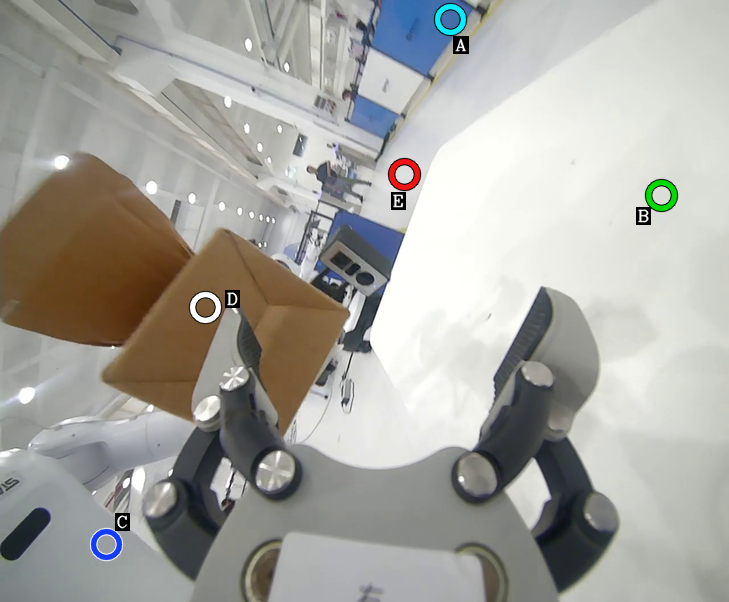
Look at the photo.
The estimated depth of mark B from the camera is 0.212 meters.
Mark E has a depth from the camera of 3.699 meters.
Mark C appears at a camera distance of 0.302 meters.
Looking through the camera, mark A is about 2.980 meters away.
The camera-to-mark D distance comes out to 0.136 meters.
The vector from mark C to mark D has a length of 0.443 meters.
